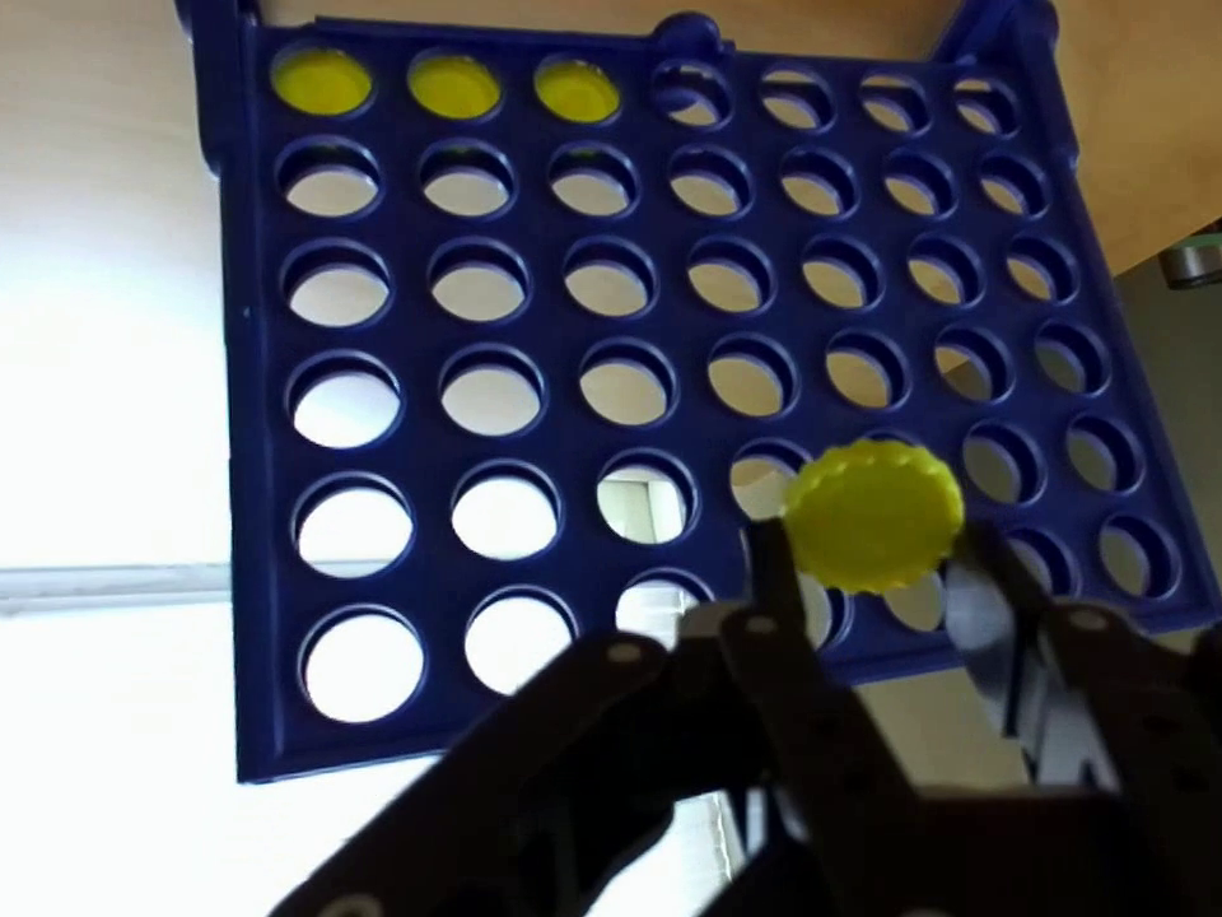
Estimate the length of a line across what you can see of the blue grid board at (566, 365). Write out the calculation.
Physical size ≈ 25.7 cm
Opposite edges: (229, 390), (1121, 324)
Size in the image = √((1121 − 229)² + (390 − 324)²) = 894 px
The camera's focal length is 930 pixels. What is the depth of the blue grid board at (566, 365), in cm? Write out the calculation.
Depth = focal length × physical size / size in the image = 930 × 25.7 / 894 = 26.7 cm
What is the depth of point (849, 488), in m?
0.162
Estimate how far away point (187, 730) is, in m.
0.605
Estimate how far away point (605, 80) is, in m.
0.283
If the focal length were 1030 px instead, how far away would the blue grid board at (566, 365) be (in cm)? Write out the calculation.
Depth = focal length × physical size / size in the image = 1030 × 25.7 / 894 = 29.6 cm
